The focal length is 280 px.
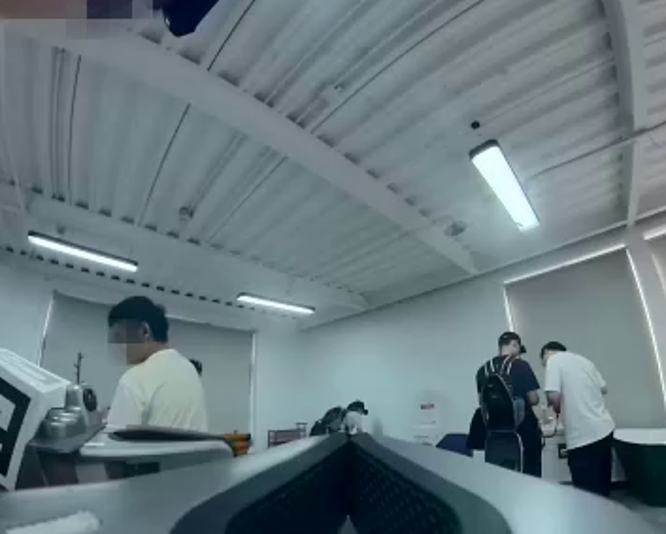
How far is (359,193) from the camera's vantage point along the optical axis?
203.0 cm

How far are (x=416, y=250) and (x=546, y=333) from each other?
1.849 metres

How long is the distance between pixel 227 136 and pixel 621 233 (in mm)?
3912

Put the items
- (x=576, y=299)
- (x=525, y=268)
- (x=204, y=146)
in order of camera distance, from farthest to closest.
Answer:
1. (x=525, y=268)
2. (x=576, y=299)
3. (x=204, y=146)

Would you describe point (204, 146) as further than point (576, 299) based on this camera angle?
No

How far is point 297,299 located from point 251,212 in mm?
2298

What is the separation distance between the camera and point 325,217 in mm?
2653

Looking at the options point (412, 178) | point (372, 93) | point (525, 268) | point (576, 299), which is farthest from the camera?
point (525, 268)

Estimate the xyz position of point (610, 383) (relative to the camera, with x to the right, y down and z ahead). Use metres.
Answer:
(2.895, 1.166, 2.047)

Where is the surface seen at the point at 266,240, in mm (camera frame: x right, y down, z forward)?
(-695, -282, 3001)

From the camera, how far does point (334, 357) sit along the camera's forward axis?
493.9cm

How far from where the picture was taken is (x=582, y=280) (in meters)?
2.593

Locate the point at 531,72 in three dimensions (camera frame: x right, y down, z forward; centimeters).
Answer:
(108.7, -114.2, 126.0)

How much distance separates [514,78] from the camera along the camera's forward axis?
51.96 inches

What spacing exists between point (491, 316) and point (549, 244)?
111.9 cm

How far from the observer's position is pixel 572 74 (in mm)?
1198

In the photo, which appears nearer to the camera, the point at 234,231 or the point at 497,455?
the point at 497,455

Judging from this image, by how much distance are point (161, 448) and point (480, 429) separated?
2326 mm

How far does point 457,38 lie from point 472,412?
3.585 meters

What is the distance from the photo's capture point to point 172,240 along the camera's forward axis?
2.798 m

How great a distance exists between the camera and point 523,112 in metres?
1.515

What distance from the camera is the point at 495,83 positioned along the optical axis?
1.376 metres

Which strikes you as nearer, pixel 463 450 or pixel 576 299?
pixel 463 450
